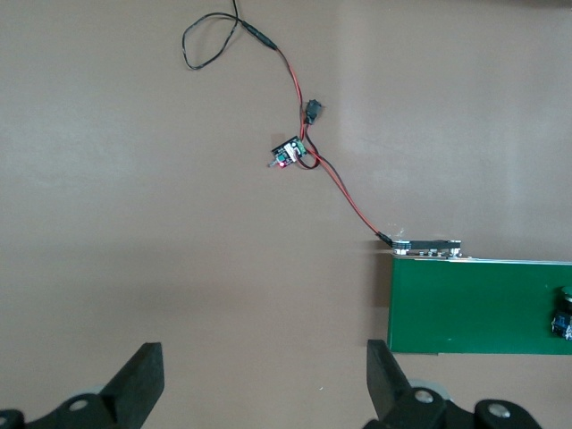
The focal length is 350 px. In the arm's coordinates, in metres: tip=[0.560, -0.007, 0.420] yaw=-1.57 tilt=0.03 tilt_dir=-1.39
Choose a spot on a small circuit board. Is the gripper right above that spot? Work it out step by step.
Small circuit board: at (287, 154)
Where the gripper would land: (276, 234)
Gap right in the image ≈ 0.021 m
Gap up in the image ≈ 0.134 m
Image right, in the arm's axes = (cos(yaw), sin(yaw)) = (cos(-1.57), sin(-1.57)) = (0.001, -1.000)
Image up, in the arm's axes = (-sin(yaw), cos(yaw)) = (1.000, 0.001)
Move = gap right × image right + gap up × image up = 0.021 × (0.001, -1.000) + 0.134 × (1.000, 0.001) = (0.134, -0.021) m
Target = tip + move = (0.560, -0.007) + (0.134, -0.021) = (0.694, -0.028) m
Length of the move = √(0.134² + (-0.021)²) = 0.136 m
Lined up (within 0.02 m)? 0.136 ≥ 0.02, so no
